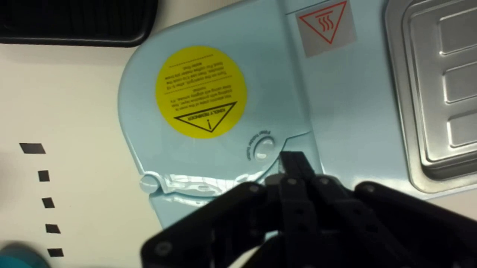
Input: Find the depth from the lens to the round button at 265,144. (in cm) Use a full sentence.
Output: In this image, the depth of the round button at 265,144 is roughly 19.8 cm.
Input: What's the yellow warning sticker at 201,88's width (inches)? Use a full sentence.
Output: The span of the yellow warning sticker at 201,88 from edge to edge is 2.5 in.
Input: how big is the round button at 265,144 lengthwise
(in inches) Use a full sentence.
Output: Measured end to end, the round button at 265,144 is approximately 0.7 in.
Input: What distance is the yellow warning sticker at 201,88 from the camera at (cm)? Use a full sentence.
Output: Measured from the camera, the yellow warning sticker at 201,88 is 18.9 cm away.
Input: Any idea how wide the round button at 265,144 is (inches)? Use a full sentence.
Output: The real width of the round button at 265,144 is roughly 0.5 in.
